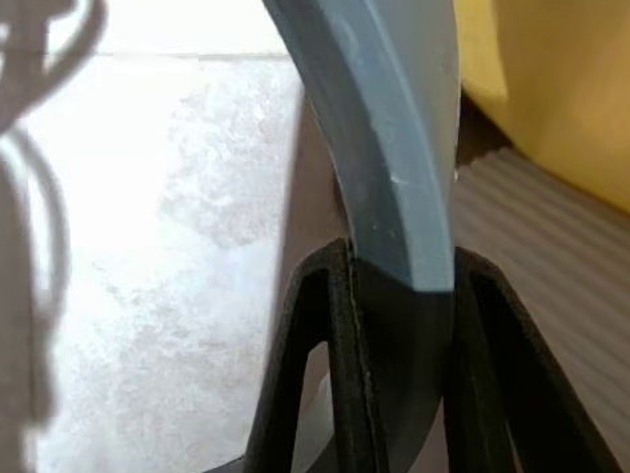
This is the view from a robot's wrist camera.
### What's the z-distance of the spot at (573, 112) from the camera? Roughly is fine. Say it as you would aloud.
Four hundred forty-seven millimetres

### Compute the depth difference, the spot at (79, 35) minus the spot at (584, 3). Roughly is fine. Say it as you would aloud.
Ninety millimetres

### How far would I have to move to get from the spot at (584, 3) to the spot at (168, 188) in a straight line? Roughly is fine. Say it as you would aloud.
Two hundred eighty-one millimetres

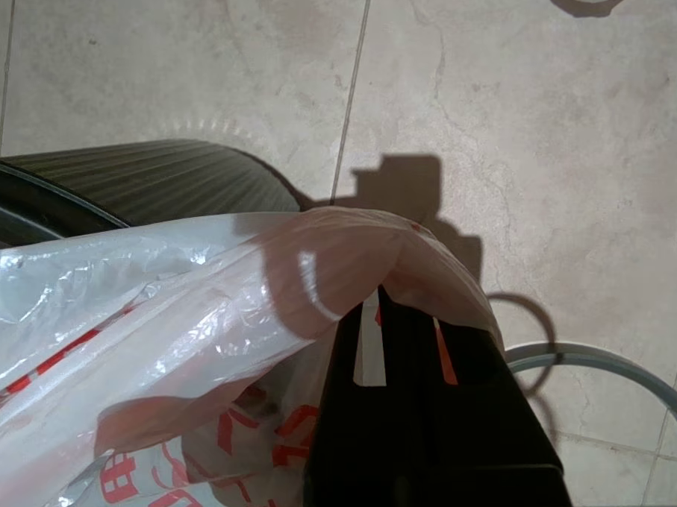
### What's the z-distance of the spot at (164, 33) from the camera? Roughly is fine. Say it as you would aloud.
Four hundred twenty millimetres

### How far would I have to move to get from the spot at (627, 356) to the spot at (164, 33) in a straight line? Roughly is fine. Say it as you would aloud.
Four hundred seventy-three millimetres

